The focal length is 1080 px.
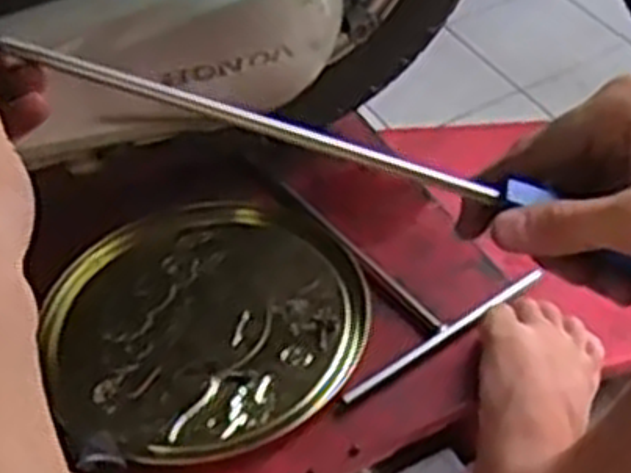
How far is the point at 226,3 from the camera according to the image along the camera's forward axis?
0.670m

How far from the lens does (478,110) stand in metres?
1.546

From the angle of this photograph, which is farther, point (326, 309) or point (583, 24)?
point (583, 24)

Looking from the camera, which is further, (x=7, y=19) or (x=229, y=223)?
(x=229, y=223)

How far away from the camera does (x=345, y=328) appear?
2.786 ft

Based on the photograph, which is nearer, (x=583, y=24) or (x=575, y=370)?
(x=575, y=370)

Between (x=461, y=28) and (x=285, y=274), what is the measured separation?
0.874m

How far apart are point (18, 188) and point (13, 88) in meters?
0.068

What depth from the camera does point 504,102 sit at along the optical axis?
60.55 inches

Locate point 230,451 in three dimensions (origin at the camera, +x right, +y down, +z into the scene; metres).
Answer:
(-0.061, 0.156, 0.786)

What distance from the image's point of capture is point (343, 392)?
0.803 meters

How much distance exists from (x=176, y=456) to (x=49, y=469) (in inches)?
20.08

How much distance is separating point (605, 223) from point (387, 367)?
450 millimetres

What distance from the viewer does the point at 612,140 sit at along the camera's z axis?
1.299ft

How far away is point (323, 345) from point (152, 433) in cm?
14.5

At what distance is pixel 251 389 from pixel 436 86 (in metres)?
0.857

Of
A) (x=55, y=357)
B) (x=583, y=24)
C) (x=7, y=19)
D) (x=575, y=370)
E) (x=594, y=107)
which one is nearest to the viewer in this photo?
(x=594, y=107)

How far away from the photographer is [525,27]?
1.690 meters

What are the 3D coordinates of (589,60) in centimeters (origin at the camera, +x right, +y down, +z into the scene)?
(40.7, -26.2, 158.1)

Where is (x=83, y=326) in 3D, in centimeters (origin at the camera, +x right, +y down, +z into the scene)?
(-18.7, 7.3, 88.1)

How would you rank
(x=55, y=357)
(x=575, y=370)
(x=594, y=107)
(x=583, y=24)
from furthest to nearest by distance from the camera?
1. (x=583, y=24)
2. (x=55, y=357)
3. (x=575, y=370)
4. (x=594, y=107)

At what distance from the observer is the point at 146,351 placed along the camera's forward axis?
2.815ft

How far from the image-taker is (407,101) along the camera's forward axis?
1573mm
